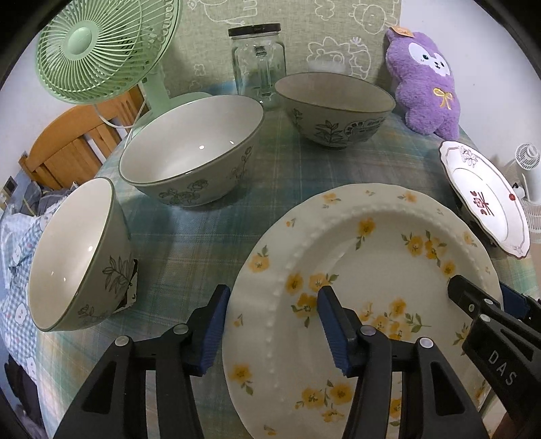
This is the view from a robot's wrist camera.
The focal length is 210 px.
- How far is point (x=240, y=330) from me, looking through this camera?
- 0.097 meters or so.
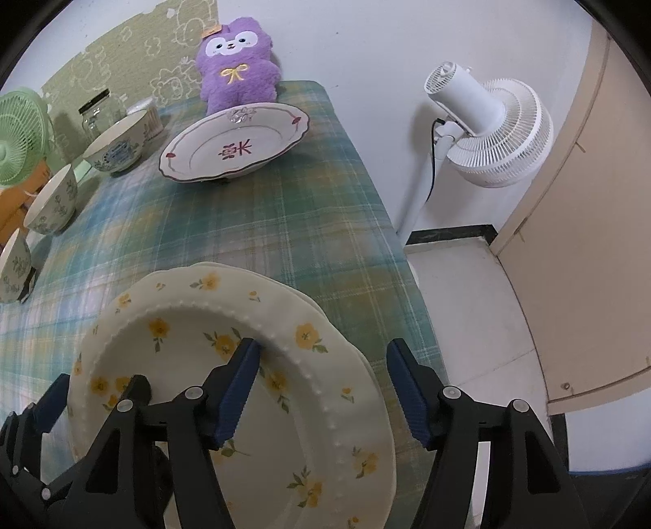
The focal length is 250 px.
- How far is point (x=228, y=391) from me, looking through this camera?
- 0.076 meters or so.
